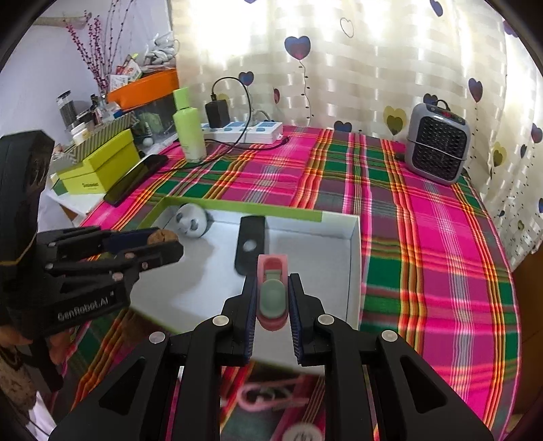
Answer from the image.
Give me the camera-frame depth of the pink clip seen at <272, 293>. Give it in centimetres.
10.8 cm
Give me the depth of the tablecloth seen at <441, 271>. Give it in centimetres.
17.2 cm
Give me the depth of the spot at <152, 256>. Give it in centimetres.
13.2 cm
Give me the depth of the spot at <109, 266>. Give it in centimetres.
9.5 cm
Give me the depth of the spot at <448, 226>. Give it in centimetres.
21.4 cm
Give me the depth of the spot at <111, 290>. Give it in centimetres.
8.0 cm
